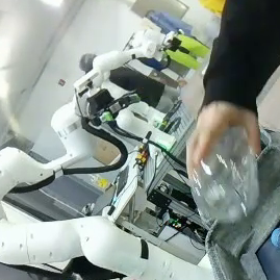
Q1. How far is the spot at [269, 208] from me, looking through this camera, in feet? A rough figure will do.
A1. roughly 2 ft

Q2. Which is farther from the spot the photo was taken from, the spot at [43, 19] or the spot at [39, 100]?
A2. the spot at [39, 100]

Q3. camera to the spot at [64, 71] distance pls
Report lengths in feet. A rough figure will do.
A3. roughly 18 ft

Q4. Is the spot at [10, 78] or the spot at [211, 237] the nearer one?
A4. the spot at [211, 237]

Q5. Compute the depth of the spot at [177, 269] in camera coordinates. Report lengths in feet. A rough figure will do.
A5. roughly 3 ft

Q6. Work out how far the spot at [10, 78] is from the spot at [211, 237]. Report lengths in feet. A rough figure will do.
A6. roughly 13 ft

